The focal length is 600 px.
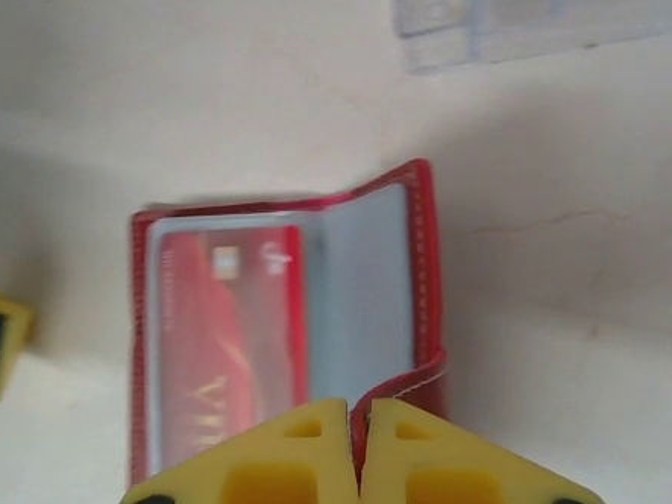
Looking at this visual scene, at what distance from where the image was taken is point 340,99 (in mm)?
203

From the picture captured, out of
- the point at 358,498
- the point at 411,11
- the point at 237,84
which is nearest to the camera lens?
the point at 358,498

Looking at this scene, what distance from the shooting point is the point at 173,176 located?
22.8 centimetres

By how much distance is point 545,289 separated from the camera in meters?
0.177

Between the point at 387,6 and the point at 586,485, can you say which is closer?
the point at 586,485

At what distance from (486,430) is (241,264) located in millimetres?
93

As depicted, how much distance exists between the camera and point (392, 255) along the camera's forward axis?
18.2cm

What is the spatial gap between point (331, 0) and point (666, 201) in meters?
0.127

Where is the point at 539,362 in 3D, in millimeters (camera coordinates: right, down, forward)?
(61, 33, 178)

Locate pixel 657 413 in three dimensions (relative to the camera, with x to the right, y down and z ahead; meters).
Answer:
(0.090, 0.045, 0.166)

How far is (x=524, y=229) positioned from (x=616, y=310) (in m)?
0.035

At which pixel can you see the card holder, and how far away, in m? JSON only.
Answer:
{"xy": [364, 286], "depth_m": 0.190}

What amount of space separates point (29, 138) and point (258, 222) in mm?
126

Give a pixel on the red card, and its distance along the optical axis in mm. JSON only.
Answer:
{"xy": [223, 325], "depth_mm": 200}

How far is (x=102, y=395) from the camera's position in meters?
0.238

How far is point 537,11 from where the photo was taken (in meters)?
0.178

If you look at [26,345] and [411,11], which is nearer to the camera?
[411,11]

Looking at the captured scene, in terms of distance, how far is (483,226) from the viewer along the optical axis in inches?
7.26

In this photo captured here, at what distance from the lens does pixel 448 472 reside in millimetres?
72
